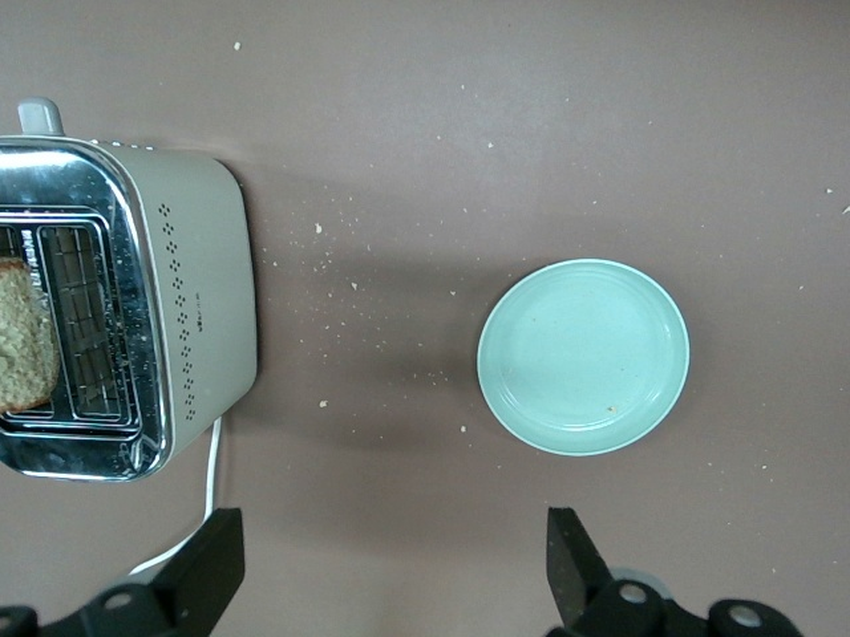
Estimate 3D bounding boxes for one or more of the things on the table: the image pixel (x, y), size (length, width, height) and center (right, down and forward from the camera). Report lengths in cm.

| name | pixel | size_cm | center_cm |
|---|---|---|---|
| turquoise plate | [578, 357] | [19.5, 19.4, 1.6] | [15.3, 4.1, 50.4] |

